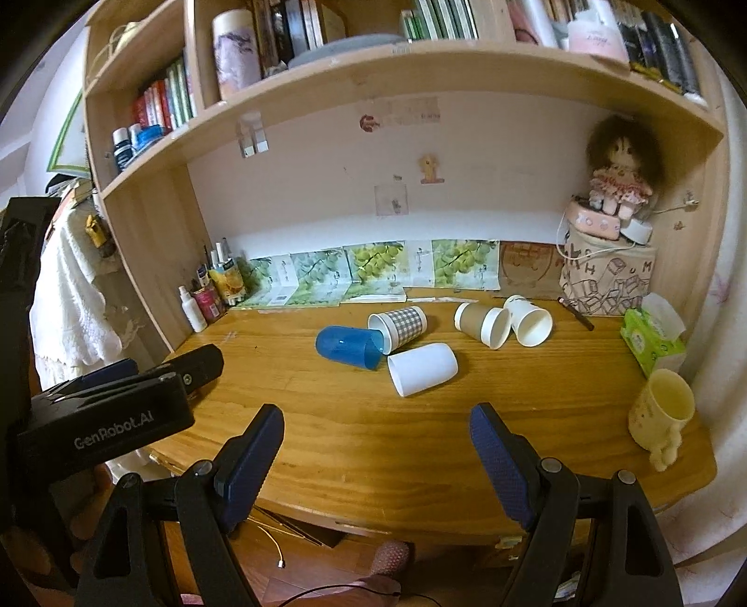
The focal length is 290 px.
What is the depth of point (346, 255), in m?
0.69
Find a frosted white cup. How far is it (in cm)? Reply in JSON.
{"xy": [424, 367], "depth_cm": 39.9}
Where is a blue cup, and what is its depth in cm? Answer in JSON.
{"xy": [354, 346], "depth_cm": 45.1}
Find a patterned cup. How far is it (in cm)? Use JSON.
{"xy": [403, 325], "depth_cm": 47.9}
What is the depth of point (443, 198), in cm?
55.9
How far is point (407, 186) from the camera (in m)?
0.56
